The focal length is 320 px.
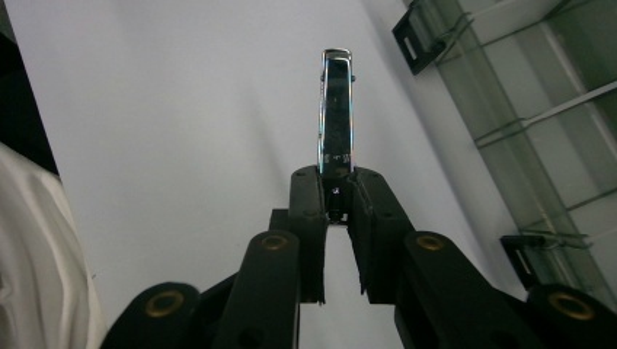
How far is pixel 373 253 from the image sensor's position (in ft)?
0.231

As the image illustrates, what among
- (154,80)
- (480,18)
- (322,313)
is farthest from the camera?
(154,80)

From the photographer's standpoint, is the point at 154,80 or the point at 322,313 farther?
the point at 154,80

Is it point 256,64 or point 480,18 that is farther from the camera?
point 256,64

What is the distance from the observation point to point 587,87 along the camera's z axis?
0.163 metres

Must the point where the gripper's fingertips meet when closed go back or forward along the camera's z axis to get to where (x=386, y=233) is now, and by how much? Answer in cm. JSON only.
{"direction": "back", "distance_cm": 4.3}

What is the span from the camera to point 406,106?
6.65 inches

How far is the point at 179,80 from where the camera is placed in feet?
0.587

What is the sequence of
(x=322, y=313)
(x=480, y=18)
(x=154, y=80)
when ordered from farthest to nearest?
1. (x=154, y=80)
2. (x=322, y=313)
3. (x=480, y=18)

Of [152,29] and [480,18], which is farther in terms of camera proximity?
[152,29]

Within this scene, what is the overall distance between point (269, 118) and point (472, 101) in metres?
0.101

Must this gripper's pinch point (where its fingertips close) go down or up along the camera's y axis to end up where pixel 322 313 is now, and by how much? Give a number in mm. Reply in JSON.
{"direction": "down", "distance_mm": 63}

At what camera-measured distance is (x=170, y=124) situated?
176mm

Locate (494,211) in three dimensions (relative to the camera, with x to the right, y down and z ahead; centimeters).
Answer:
(9.4, 1.9, 15.9)

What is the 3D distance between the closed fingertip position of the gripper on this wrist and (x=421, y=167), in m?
0.073

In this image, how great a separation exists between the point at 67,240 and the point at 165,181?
0.221 feet

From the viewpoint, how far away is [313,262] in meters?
0.069

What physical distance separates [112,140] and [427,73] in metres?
0.178

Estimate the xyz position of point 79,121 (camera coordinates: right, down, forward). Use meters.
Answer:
(-0.131, -0.030, 0.180)

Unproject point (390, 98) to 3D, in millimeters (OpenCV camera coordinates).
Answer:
(44, -41, 170)

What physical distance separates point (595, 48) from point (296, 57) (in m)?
0.151

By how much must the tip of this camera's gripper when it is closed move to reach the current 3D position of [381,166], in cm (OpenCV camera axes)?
(3.0, -1.0, 5.3)

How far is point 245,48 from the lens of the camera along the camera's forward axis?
0.179 m

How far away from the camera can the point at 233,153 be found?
0.563 ft

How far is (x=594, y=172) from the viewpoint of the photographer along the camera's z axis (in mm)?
158

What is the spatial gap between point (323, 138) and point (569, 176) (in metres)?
0.143
